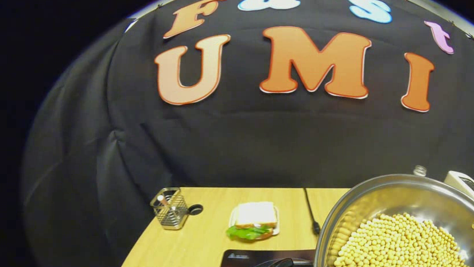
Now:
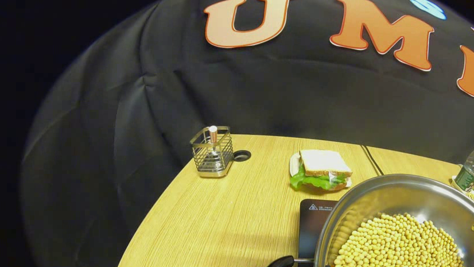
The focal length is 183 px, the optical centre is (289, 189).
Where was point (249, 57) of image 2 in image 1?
[196, 114]
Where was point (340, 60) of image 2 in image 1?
[273, 107]
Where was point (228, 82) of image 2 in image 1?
[183, 140]
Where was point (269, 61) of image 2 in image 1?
[213, 117]
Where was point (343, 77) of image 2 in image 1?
[280, 123]
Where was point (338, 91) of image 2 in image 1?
[278, 138]
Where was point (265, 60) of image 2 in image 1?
[210, 117]
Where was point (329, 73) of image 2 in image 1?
[266, 122]
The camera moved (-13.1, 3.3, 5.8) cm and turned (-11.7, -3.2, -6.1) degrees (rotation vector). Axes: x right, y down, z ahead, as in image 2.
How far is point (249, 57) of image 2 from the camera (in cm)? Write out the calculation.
Same point in image 1: (196, 114)
Lens distortion: too large to triangulate
Estimated depth ≈ 40.5 cm
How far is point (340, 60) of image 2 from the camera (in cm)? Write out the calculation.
Same point in image 1: (273, 107)
Lens distortion: too large to triangulate
Estimated depth ≈ 39.5 cm
